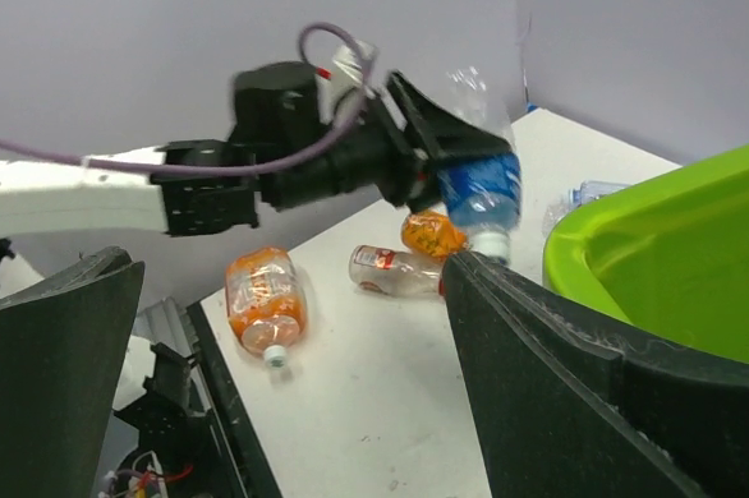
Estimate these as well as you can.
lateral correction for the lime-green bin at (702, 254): right
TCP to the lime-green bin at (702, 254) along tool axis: 2.8 inches
